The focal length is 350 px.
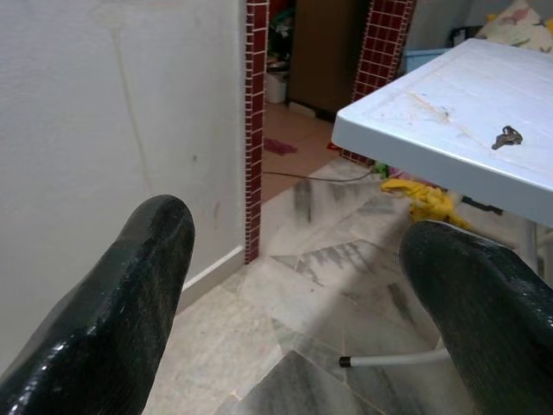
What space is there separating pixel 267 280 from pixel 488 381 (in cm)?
111.2

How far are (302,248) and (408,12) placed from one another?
1.032m

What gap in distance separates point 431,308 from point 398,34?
1603 mm

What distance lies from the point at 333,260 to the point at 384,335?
317 mm

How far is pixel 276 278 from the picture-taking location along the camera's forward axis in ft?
3.835

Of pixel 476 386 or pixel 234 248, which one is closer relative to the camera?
pixel 476 386

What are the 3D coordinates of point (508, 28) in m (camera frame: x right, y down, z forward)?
(0.896, -0.696, 1.359)

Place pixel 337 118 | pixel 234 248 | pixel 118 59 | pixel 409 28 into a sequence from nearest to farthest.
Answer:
pixel 337 118 < pixel 118 59 < pixel 234 248 < pixel 409 28

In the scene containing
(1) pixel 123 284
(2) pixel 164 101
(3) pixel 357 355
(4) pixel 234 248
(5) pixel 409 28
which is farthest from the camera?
(5) pixel 409 28

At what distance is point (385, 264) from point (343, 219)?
26.9cm

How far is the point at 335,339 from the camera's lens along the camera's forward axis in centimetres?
100.5

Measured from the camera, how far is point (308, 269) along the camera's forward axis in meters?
1.210

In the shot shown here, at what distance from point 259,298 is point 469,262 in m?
1.065

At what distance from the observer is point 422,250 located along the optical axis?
97 mm

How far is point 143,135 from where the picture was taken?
2.375ft

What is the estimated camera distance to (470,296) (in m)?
0.075

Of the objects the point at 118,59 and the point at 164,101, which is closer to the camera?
the point at 118,59

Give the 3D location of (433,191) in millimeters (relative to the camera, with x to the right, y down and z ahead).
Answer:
(668, -68, 1512)

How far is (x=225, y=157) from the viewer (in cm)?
93.8

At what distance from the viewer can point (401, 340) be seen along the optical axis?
3.332 feet

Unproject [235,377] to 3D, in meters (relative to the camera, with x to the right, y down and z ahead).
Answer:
(-0.113, 0.441, 0.907)

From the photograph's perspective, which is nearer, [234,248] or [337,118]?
[337,118]

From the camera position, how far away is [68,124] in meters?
0.604
